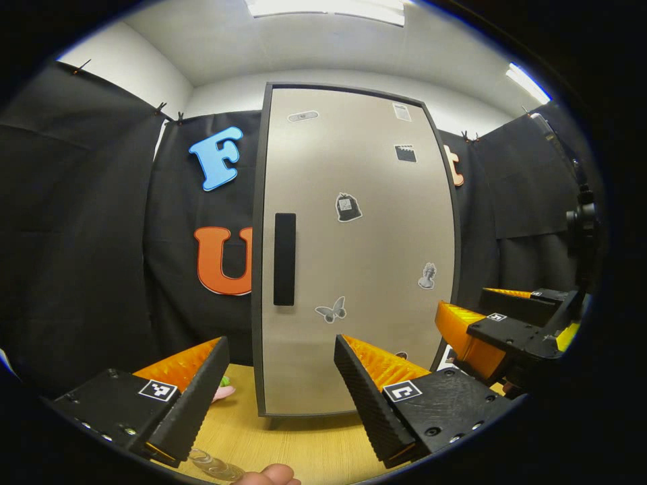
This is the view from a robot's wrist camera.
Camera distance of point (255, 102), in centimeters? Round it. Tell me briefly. Maybe 82 cm.
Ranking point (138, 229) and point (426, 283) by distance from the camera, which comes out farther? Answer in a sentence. The more distant is point (138, 229).
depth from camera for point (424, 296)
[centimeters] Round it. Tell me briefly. Depth: 31 cm.
